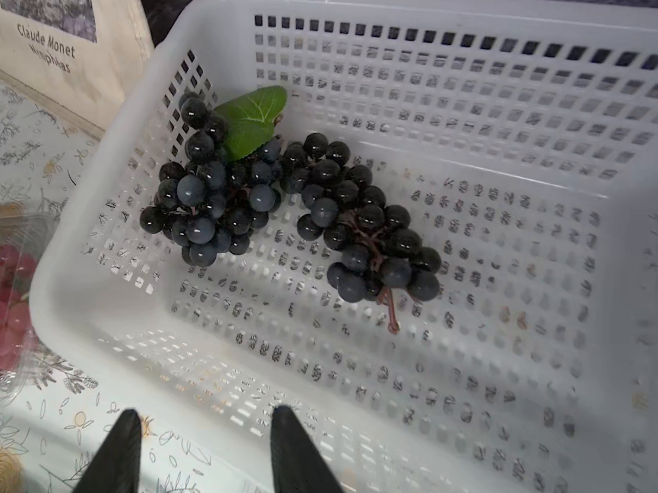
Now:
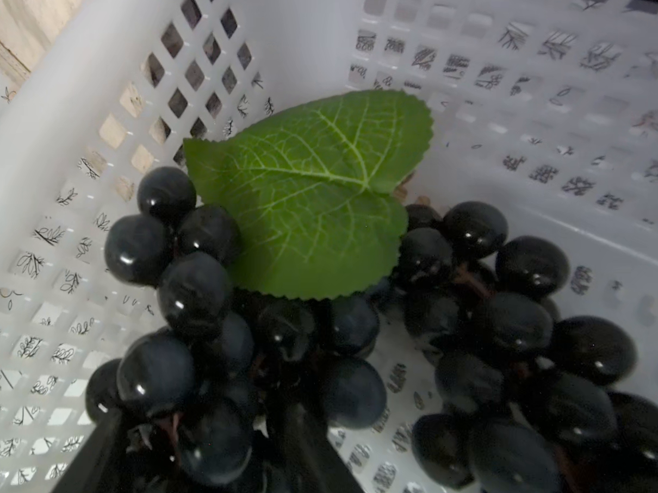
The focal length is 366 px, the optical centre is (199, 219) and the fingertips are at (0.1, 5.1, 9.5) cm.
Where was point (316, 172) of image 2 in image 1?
[245, 117]
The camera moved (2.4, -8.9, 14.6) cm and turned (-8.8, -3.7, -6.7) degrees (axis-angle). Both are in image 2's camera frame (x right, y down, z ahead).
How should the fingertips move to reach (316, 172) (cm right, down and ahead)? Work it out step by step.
In image 1: (245, 117)
Lens distortion: small, but non-square pixels can throw off triangulation
Depth by eye ≈ 10.7 cm
Right of the camera = (x - centre x) · depth / focal length = (316 - 199) · 10.7 / 366 = 3.4 cm
Down from the camera = (y - centre y) · depth / focal length = (172 - 219) · 10.7 / 366 = -1.4 cm
From the fingertips = (right, down, depth) - fingertips = (3.4, -1.4, 10.7) - (0.1, 5.1, 9.5) = (3.3, -6.5, 1.2) cm
Between the fingers? no
